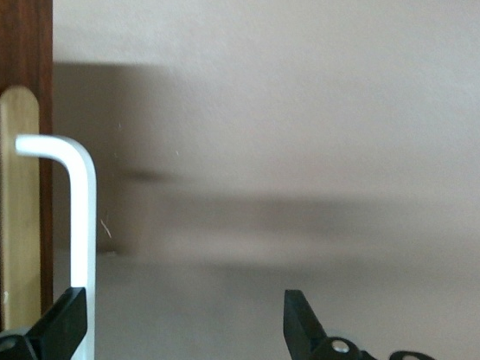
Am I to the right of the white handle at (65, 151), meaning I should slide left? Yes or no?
Yes.
